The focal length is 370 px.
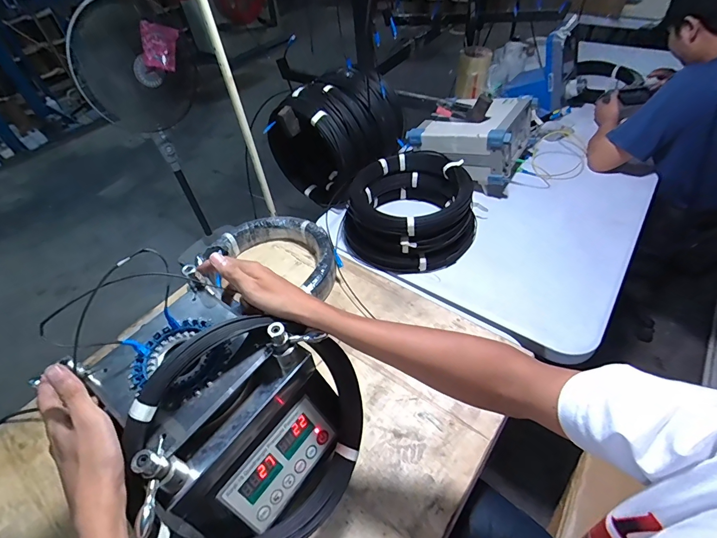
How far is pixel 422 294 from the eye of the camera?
0.842 m

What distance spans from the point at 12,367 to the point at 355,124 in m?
1.966

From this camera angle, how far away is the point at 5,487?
621mm

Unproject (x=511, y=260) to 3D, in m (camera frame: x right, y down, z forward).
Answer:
(0.387, -0.021, 0.931)

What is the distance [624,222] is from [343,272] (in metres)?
0.705

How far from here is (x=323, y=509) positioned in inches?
18.38

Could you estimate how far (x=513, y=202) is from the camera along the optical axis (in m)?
1.049

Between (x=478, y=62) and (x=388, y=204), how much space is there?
60.4cm

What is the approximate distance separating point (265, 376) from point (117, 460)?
17.2cm

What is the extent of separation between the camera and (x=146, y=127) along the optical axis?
4.993ft

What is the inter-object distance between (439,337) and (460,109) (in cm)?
82.6

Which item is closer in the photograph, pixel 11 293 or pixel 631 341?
pixel 631 341

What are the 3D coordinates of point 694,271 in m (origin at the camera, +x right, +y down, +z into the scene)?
(1.088, 0.008, 1.190)

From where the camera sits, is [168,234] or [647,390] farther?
[168,234]

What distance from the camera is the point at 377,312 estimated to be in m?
0.796

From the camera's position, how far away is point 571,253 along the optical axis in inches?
35.56

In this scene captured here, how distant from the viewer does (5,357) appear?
1.775m

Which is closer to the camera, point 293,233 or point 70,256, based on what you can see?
point 293,233

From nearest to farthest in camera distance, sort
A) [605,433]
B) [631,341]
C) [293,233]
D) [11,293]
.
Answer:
[605,433] → [293,233] → [631,341] → [11,293]

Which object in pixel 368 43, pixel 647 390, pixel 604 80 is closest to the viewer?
pixel 647 390

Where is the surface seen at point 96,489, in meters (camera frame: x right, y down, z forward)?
(-0.226, 0.190, 0.317)

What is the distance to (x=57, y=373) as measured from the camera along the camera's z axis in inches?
13.98

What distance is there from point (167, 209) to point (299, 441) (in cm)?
239.8
